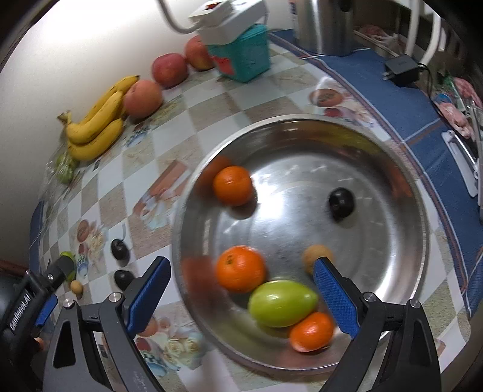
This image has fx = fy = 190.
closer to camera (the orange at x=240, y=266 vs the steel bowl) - the orange
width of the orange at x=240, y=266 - 4 cm
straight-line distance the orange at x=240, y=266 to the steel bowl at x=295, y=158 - 12 cm
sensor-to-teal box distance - 20 cm
